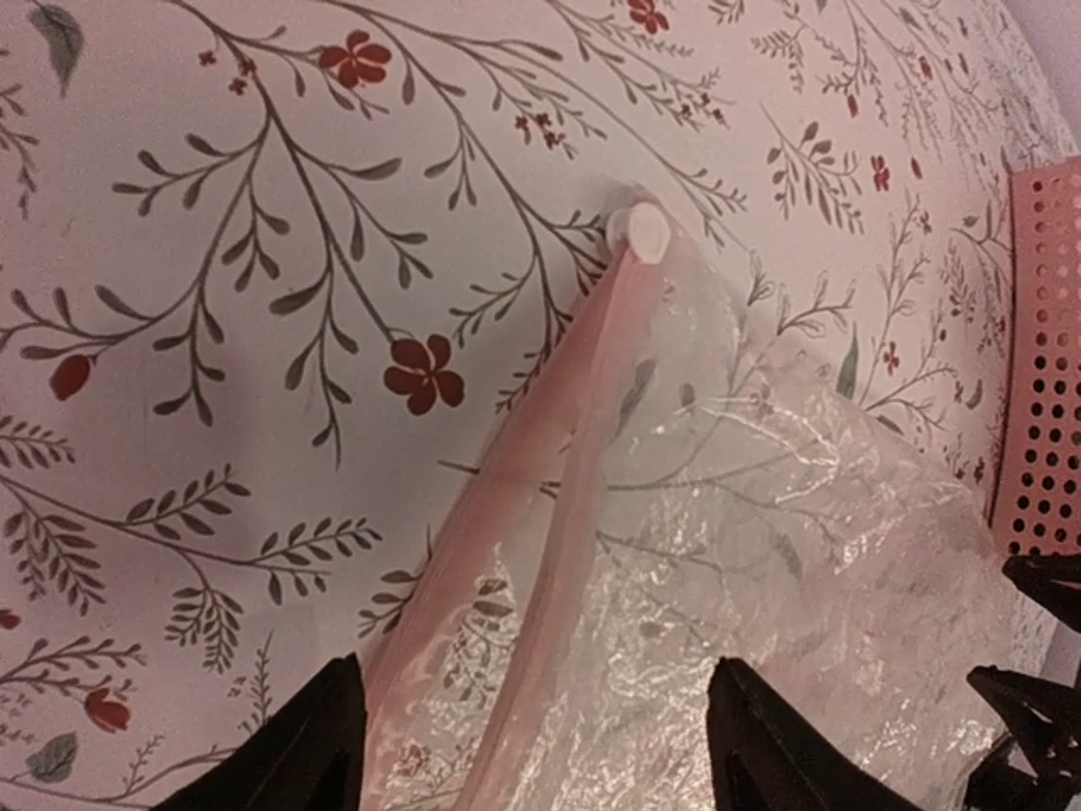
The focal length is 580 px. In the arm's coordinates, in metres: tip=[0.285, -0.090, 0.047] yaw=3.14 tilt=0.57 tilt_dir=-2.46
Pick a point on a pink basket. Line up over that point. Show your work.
Pink basket: pixel (1022, 524)
Spot straight below the gripper: (452, 592)
Gap right in the picture ≈ 0.353 m
Gap up in the picture ≈ -0.047 m (measured parallel to the ground, though from here the point appears above the landing spot)
Picture right, in the arm's axes = (cos(yaw), sin(yaw)) = (cos(3.14), sin(3.14)) = (-1.000, 0.002)
Picture up, in the arm's axes = (-sin(yaw), cos(yaw)) = (-0.002, -1.000)
Move = gap right · picture right + gap up · picture up = 0.353 · (-1.000, 0.002) + (-0.047) · (-0.002, -1.000) = (-0.353, 0.048) m
New position = tip + move = (0.285, -0.090) + (-0.353, 0.048) = (-0.068, -0.042) m
Distance to move = √((-0.353)² + 0.048²) = 0.356 m
Already lined up (within 0.02 m)? 0.356 ≥ 0.02, so no
